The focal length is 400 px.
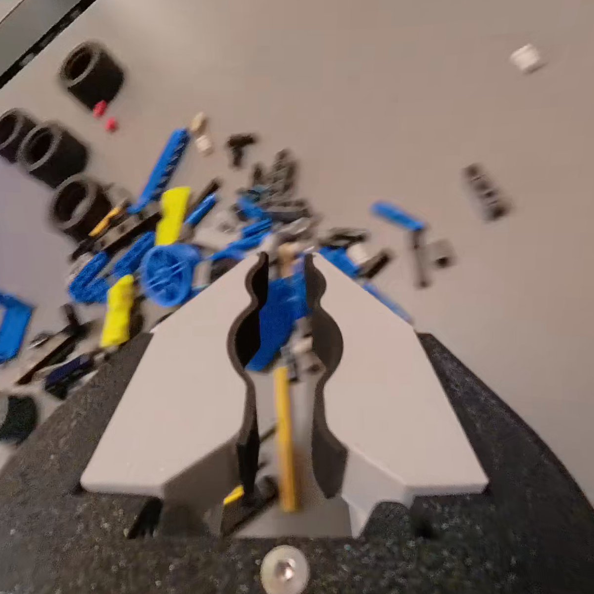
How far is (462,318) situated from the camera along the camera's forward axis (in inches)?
6.05

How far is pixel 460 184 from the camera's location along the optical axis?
0.171 m

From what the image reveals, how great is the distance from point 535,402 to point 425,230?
3.04 inches

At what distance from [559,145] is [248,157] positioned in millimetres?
146

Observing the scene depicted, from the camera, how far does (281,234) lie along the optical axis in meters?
0.188

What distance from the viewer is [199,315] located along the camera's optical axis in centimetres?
10.1

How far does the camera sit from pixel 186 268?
0.188m

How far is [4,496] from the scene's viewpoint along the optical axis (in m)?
0.061

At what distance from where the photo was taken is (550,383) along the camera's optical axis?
0.136m

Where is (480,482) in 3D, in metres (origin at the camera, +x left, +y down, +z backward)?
(-0.030, 0.030, -0.065)

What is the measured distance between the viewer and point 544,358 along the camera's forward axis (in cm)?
13.9

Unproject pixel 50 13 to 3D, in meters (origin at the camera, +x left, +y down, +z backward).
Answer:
(0.237, -0.273, -0.378)

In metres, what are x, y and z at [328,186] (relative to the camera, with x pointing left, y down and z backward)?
(-0.015, -0.054, -0.196)

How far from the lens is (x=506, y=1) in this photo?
191 mm

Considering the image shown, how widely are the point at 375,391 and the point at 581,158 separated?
140mm
